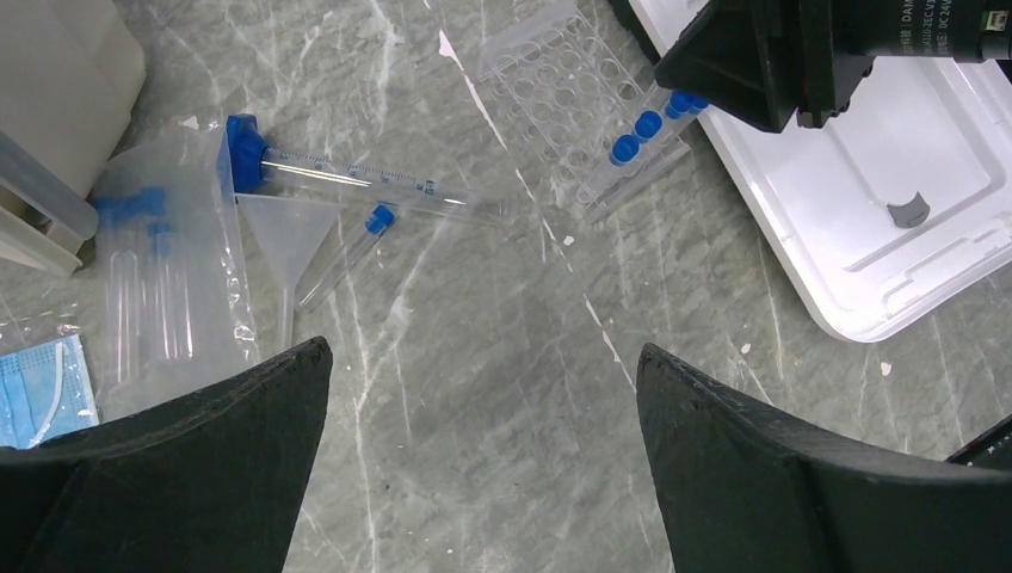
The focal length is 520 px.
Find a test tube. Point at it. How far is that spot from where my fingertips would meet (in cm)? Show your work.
Where the fingertips would meet: at (483, 350), depth ≈ 14.9 cm
Test tube: at (318, 291), depth ≈ 32.3 cm
Forward = object depth − fingertip depth = 32.3 − 14.9 = 17.4 cm
Right of the fingertips ≈ -11.1 cm
Down from the fingertips ≈ -1.6 cm
Total distance = √(forward² + right² + down²) = √(17.4² + (-11.1)² + (-1.6)²) = 20.7 cm
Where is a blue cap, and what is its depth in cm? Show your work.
Location: (247, 146)
Edges: (243, 113), (253, 189)
Span in pixels = √((253 − 243)² + (189 − 113)²) = 77 px
Physical span ≈ 4.3 cm
Depth = focal length × physical span / span in pixels = 520 × 4.3 / 77 = 29.0 cm
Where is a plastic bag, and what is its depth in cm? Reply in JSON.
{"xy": [180, 333], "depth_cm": 30.7}
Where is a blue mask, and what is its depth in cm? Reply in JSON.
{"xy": [47, 400], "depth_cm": 29.2}
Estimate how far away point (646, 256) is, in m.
0.35
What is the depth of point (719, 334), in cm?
35.1
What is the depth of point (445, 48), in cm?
36.4
